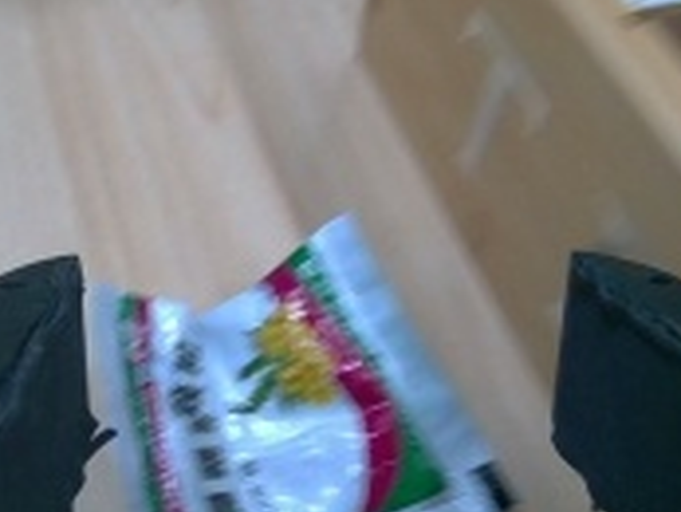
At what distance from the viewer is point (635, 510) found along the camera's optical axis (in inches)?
3.46

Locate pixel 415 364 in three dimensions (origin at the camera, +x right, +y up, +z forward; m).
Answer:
(0.015, -0.022, 0.180)

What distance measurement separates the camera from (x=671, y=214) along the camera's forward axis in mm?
144

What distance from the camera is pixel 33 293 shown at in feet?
0.28

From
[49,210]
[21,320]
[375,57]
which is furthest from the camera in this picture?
[375,57]

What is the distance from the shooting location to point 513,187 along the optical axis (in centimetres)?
18.7

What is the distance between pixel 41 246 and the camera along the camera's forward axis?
0.20 metres

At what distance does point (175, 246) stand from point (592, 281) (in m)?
0.13

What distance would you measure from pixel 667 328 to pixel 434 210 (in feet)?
0.45

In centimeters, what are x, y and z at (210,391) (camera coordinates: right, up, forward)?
(-2.7, -2.8, 17.3)

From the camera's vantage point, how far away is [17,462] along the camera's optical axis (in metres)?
0.07

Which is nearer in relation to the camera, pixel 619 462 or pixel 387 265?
pixel 619 462

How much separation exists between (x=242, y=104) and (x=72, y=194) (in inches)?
2.13

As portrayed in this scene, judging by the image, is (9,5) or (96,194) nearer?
(96,194)

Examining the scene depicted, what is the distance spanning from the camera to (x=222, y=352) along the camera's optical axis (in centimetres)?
18.0

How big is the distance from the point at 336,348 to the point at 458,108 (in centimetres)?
6.5

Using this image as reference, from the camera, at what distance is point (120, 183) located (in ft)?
0.70

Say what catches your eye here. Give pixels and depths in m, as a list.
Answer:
- sachet (281, 439): 0.172 m
